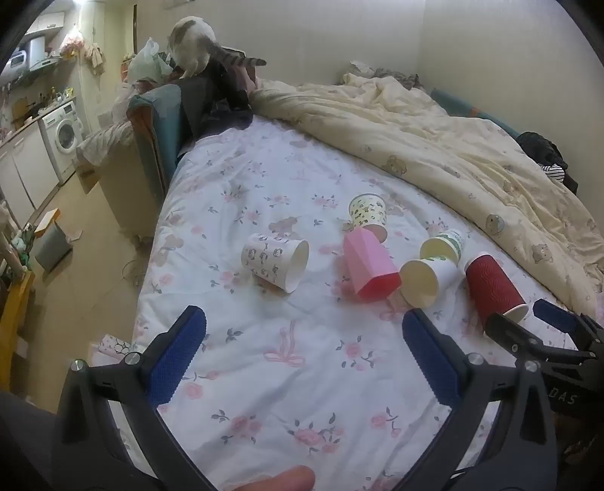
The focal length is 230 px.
(1) Tell me the width of the floral-print cup at x=278, y=260 in the real world.
Solution: Close to 0.059 m.
(2) Could you tell me how long the floral-print cup at x=278, y=260 is in the real world?
Solution: I'd guess 0.091 m.
(3) Depth of the floral-print cup at x=278, y=260 from the viewer?
Solution: Depth: 0.276 m.
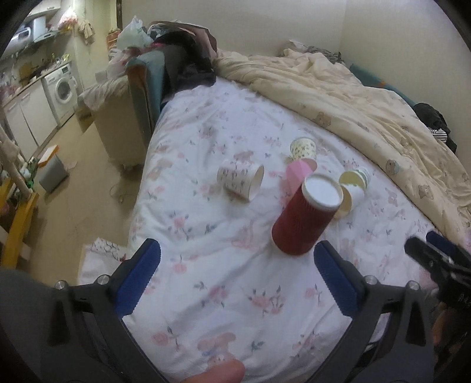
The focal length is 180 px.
(4) Tell me the width of the patterned white cup at x=243, y=177 in the real world.
Solution: Close to 0.060 m.
(5) Could you tell me how long the patterned white cup at x=243, y=177 is in the real world?
Solution: I'd guess 0.089 m.
(6) Depth of the floral bedsheet at x=221, y=297 from the viewer?
Solution: Depth: 0.224 m.
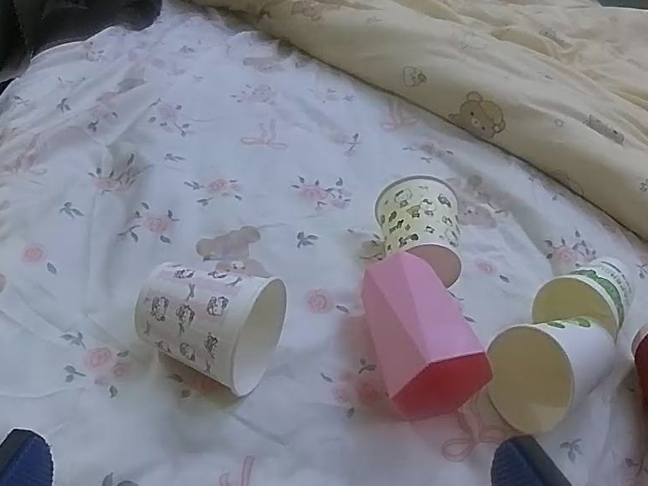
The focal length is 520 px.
(7) Depth of the floral-print cup at x=217, y=323 from the viewer?
Solution: Depth: 0.277 m.
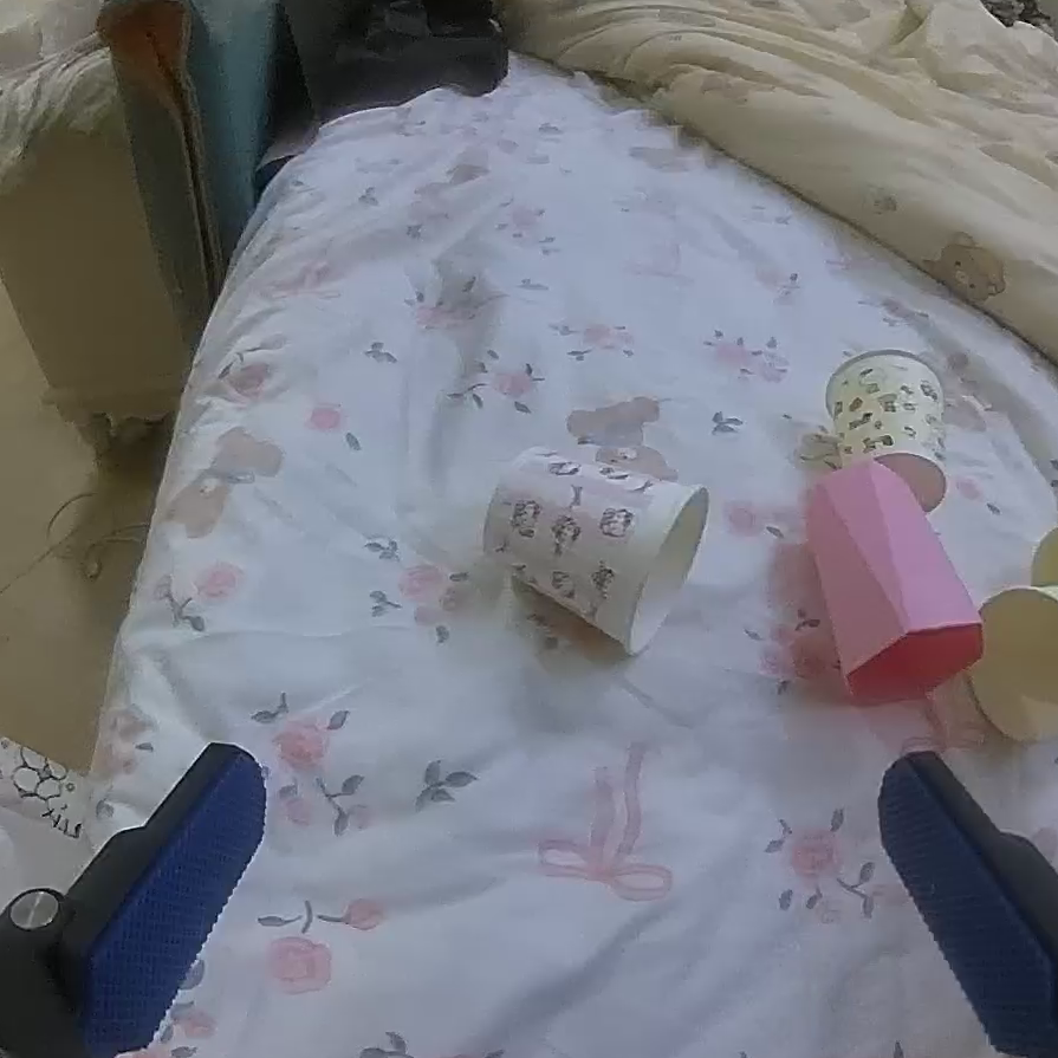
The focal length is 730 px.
(8) Depth of the floral-print cup at x=595, y=537 from the viewer?
Solution: Depth: 0.266 m.
